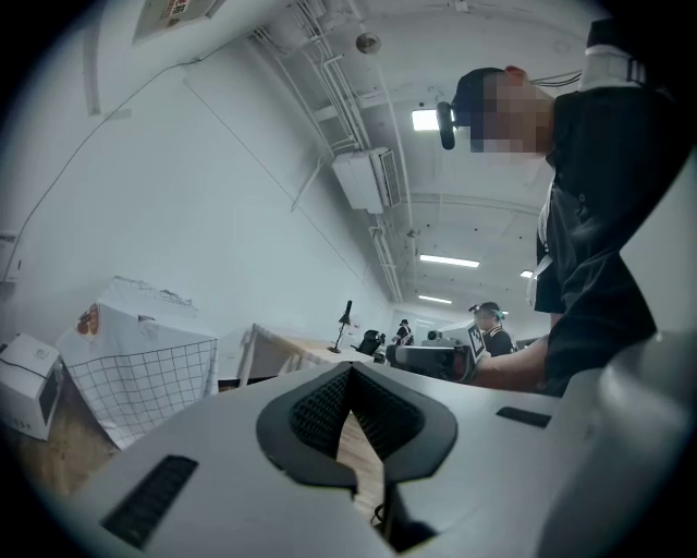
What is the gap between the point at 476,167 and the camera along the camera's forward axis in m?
1.707

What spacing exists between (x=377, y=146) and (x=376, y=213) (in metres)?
1.029

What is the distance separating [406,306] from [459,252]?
3.614m

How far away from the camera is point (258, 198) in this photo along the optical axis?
139.2 centimetres

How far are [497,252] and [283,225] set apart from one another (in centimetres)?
466.4

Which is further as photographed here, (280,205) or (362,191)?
(362,191)

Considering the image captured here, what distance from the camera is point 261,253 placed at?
1.561 meters

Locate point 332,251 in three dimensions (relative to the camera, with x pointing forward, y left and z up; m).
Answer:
(2.698, 0.237, 0.473)

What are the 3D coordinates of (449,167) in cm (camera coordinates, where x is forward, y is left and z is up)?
(191.3, -150.4, 165.5)

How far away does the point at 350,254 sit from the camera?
3246mm

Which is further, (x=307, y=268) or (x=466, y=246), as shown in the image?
(x=466, y=246)

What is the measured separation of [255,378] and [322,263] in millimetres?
1848

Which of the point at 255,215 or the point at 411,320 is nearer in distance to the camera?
the point at 255,215

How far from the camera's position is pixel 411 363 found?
0.210 meters

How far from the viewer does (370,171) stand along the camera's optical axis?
6.128ft

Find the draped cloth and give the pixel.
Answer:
[135,364]

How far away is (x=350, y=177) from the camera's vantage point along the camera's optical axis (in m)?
2.045

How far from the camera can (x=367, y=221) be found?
3.638 m
